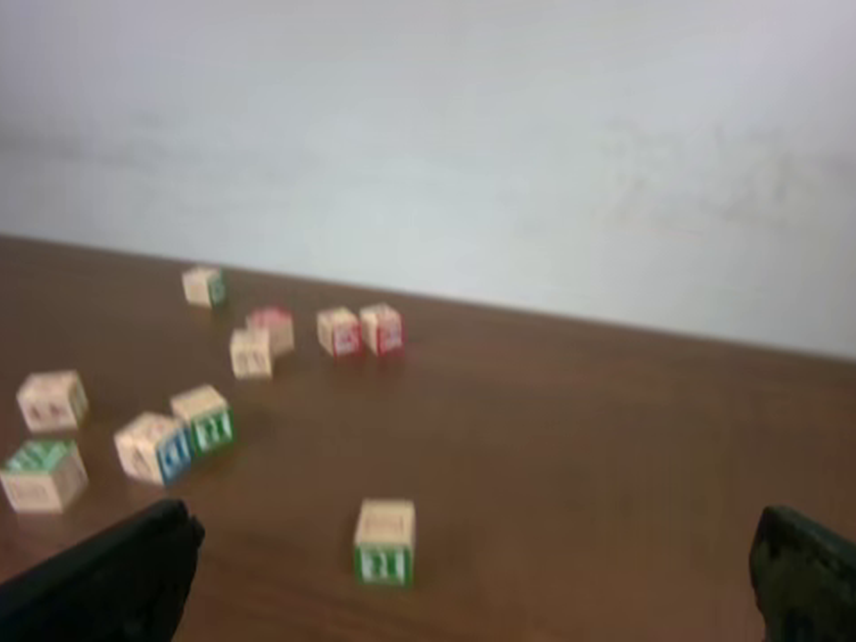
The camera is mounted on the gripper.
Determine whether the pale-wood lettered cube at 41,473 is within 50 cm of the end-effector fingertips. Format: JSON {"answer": true}
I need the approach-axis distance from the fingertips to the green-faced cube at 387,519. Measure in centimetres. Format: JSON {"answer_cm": 17.1}
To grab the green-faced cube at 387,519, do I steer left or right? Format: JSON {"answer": "left"}
